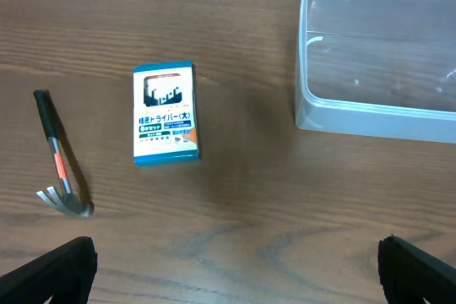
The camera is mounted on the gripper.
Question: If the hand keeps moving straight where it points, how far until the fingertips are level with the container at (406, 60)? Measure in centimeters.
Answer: 34.9

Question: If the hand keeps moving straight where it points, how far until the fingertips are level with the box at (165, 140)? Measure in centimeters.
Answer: 23.2

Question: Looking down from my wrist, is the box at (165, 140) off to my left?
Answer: Yes.

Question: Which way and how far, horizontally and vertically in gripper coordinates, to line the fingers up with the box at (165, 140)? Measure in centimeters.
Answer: 9.6 to the left; 6.1 down

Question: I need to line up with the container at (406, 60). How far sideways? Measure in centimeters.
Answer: 23.6 to the right

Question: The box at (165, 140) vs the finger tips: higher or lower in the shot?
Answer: Higher.

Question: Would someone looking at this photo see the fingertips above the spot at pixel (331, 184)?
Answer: No.

